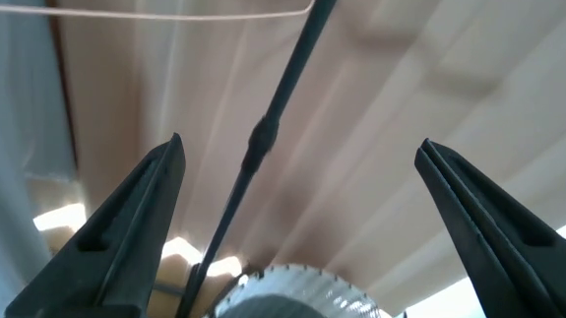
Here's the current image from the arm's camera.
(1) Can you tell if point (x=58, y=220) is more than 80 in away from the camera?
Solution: no
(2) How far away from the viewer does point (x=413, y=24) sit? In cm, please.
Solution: Roughly 45.9 cm.
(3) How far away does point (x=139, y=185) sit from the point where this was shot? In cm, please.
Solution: Looks like 11.7 cm.
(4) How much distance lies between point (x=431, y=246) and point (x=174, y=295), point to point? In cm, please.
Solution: Just about 74.2 cm.
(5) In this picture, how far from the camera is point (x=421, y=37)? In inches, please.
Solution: Somewhere near 18.6 in.
